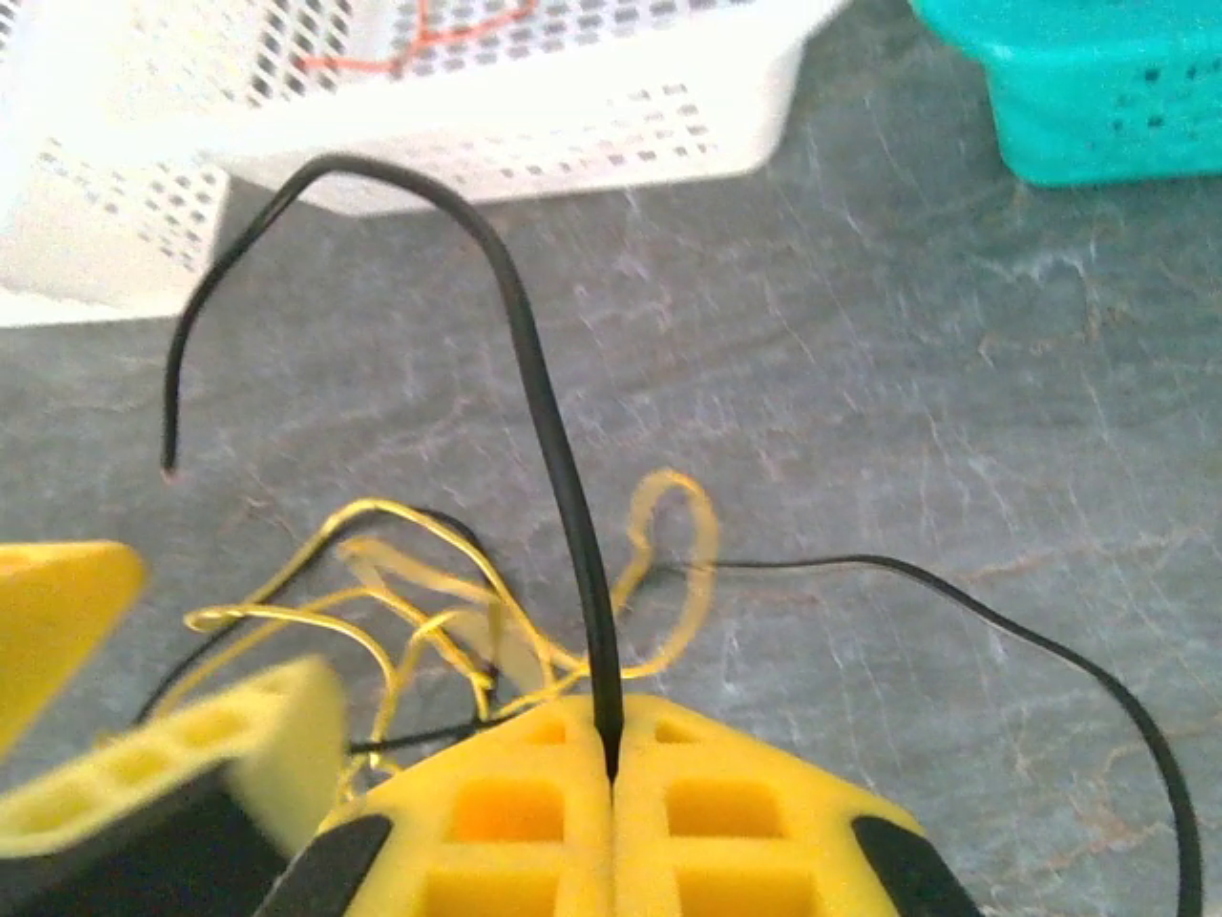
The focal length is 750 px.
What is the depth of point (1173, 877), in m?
0.188
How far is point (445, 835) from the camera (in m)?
0.063
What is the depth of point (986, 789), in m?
0.206
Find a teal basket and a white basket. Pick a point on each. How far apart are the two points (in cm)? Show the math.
Teal basket: pixel (1104, 86), depth ≈ 16.9 cm
White basket: pixel (592, 94), depth ≈ 17.9 cm
Gap in the image plane ≈ 11.7 cm
Depth gap = 17.9 - 16.9 = 1.0 cm
Straight-line distance = √(gap in the image plane² + depth gap²) = √(11.7² + 1.0²) = 11.7 cm
